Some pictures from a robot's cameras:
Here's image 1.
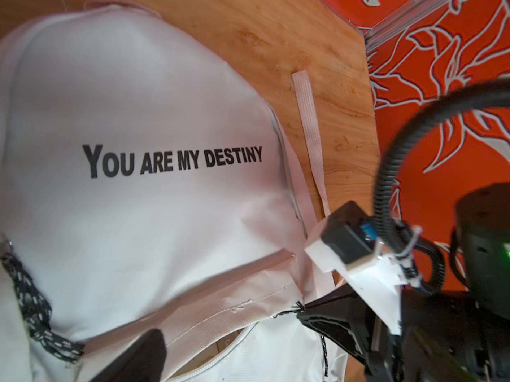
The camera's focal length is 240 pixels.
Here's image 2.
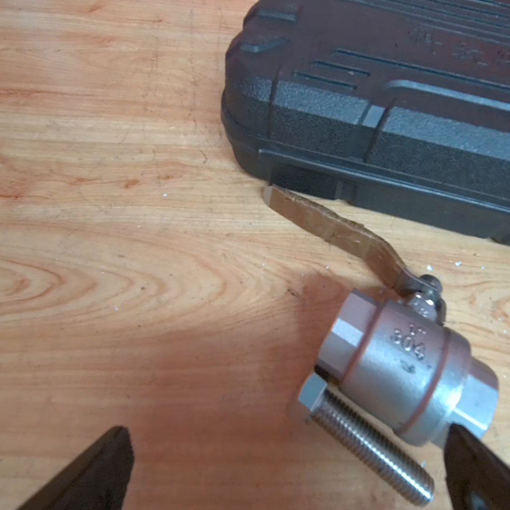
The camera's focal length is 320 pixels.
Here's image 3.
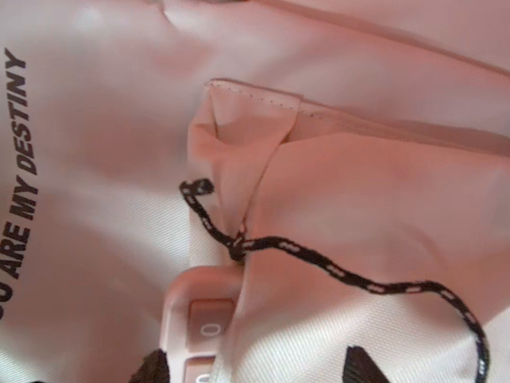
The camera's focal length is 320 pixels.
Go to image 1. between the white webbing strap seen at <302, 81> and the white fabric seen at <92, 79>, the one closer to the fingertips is the white fabric.
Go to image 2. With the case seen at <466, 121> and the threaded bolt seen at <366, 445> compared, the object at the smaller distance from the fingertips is the threaded bolt.
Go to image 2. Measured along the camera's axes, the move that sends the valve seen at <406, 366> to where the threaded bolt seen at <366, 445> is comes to 12 mm left, 34 mm down and 11 mm forward.
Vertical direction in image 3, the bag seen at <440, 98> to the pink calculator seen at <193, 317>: down.
